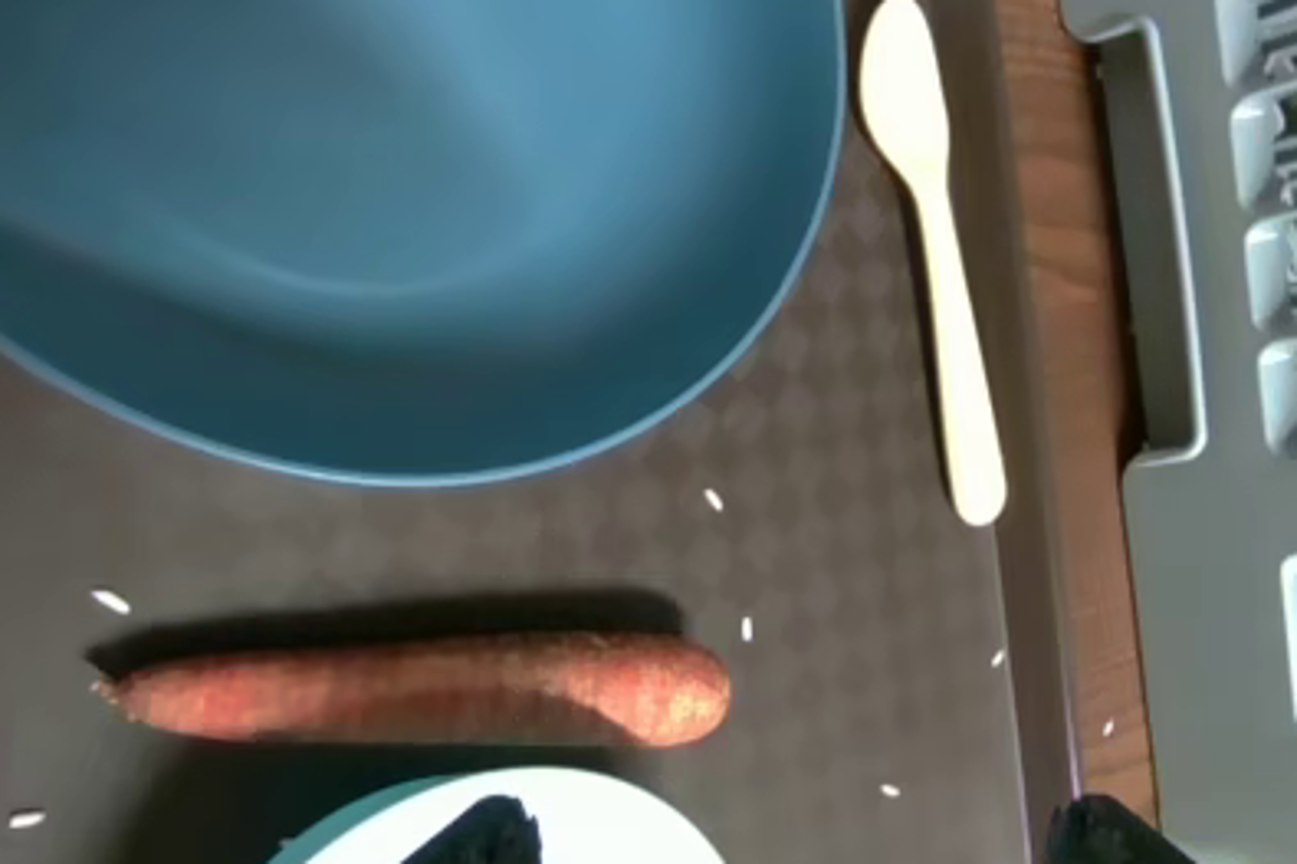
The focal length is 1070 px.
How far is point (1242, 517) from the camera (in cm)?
35.9
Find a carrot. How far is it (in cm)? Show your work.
Position in the image: (530, 688)
Edges: (100, 689), (730, 689)
Size in the image = 730 - 100 = 630 px
True size ≈ 13.0 cm
Distance from the camera = focal length · true size / size in the image = 1070 · 13.0 / 630 = 22.1 cm
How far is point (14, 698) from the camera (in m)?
0.193
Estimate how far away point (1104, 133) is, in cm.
39.1
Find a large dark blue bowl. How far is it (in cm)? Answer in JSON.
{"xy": [346, 156], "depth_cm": 22.9}
